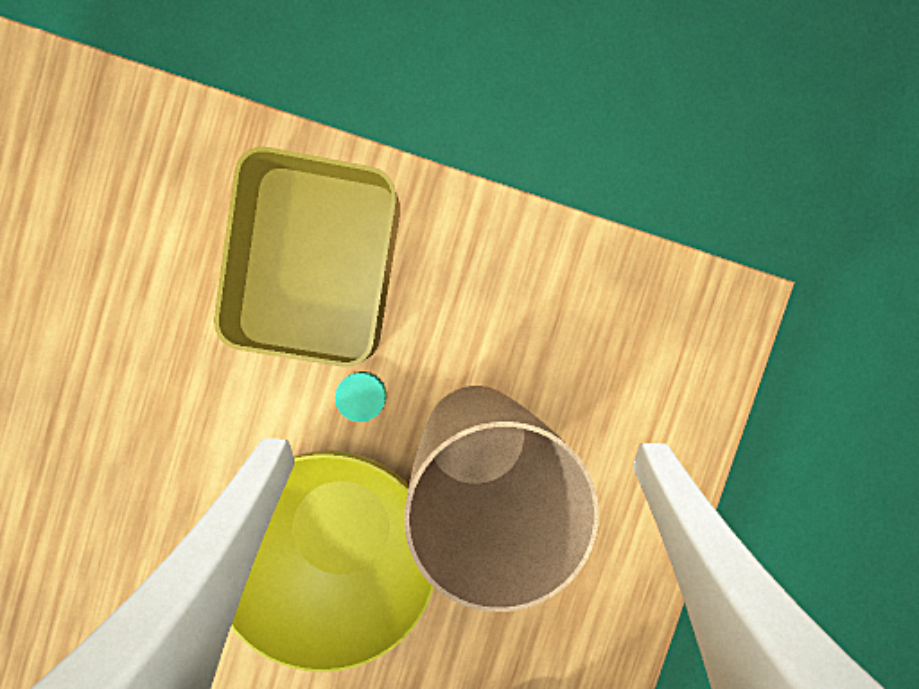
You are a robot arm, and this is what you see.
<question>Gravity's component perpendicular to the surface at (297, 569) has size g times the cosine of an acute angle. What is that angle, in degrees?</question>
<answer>Approx. 34 deg</answer>
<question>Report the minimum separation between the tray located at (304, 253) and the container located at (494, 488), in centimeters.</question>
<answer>Approx. 6 centimetres</answer>
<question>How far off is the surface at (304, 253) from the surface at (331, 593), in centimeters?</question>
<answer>Approx. 27 centimetres</answer>
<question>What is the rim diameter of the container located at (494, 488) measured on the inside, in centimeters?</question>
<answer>Approx. 9 centimetres</answer>
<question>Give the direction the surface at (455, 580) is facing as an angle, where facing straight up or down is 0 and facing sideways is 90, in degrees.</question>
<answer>Approx. 89 deg</answer>
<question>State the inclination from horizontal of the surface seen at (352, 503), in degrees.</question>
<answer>Approx. 0 deg</answer>
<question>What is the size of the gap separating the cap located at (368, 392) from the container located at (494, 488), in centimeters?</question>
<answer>Approx. 4 centimetres</answer>
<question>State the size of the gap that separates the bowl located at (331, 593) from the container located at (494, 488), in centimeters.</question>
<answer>Approx. 1 centimetre</answer>
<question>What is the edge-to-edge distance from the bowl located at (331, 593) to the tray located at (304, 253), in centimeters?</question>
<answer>Approx. 6 centimetres</answer>
